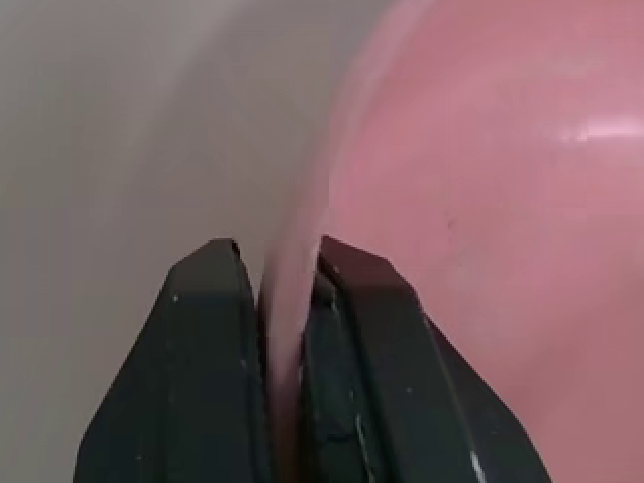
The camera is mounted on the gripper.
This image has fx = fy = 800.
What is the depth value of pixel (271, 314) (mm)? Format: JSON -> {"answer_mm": 74}
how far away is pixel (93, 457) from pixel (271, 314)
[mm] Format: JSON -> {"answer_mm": 21}
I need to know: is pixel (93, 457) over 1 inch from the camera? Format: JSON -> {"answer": true}
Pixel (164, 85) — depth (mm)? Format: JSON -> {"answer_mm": 138}
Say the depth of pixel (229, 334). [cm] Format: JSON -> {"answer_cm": 6.9}
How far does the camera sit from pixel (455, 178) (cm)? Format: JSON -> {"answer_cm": 12.3}
